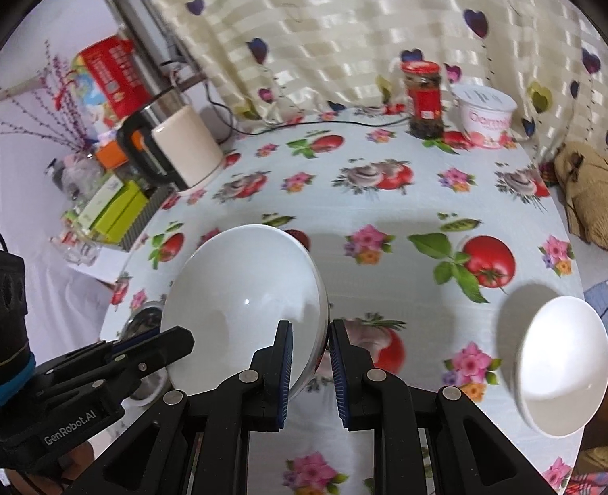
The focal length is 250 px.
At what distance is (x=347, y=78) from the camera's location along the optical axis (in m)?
0.438

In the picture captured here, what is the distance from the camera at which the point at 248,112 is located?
1.778 ft

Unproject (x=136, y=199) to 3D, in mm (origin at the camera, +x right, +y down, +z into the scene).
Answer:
(-431, -131, 525)

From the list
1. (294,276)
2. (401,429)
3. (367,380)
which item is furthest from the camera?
(294,276)

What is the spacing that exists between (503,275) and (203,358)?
287 mm

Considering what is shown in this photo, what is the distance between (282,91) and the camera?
1.582 ft

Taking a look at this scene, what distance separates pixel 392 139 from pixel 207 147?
1.253 feet

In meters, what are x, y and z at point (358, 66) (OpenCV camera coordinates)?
(0.112, -0.382, 0.410)

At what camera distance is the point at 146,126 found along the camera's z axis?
393mm

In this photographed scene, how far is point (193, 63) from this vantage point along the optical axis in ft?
1.645

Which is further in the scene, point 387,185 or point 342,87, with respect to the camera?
point 342,87

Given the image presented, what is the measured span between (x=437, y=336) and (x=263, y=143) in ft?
1.726

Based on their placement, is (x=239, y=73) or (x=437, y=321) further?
(x=239, y=73)

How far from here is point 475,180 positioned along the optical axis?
282 millimetres

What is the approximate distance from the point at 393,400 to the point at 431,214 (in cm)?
26.4

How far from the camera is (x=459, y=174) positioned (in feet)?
0.979

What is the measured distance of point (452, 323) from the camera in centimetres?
19.4

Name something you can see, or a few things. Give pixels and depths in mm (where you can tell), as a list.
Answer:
- brown cushion (597, 194)
- white tub (488, 114): 260 mm
- small white bowl (560, 360)
- red-lidded jar (424, 97): 306 mm
